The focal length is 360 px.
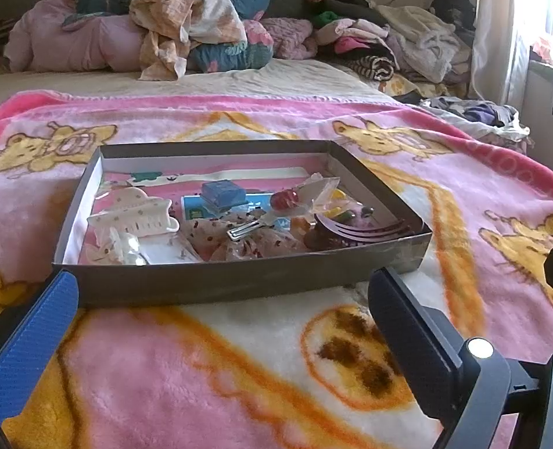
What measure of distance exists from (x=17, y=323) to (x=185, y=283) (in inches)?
6.67

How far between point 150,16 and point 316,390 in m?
1.25

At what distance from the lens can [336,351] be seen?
222mm

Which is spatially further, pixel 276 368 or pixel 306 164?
pixel 306 164

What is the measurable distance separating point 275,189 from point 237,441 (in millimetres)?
287

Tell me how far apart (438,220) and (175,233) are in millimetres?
281

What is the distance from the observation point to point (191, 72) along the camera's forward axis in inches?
43.48

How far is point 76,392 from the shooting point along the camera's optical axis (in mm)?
167

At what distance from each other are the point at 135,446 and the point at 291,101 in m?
0.76

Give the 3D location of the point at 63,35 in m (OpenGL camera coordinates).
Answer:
(-0.807, 0.717, -1.054)

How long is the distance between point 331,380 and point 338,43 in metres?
1.71

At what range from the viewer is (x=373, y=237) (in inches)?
11.79

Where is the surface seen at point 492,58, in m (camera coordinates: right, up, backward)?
(1.200, 0.813, -1.513)

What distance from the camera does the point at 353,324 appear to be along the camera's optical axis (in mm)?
243

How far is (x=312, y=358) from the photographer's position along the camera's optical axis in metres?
0.22

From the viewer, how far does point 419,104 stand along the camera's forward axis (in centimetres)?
154.8

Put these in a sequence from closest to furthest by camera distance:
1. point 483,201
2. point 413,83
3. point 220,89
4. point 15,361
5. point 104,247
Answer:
point 15,361, point 104,247, point 483,201, point 220,89, point 413,83

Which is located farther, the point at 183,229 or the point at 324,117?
the point at 324,117

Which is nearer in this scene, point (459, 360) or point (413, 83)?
point (459, 360)

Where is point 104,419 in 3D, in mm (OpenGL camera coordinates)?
(-88, -111, -159)

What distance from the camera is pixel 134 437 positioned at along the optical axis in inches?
6.12

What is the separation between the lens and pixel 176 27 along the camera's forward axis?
1017mm

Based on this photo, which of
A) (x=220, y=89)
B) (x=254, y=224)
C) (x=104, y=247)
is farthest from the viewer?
(x=220, y=89)
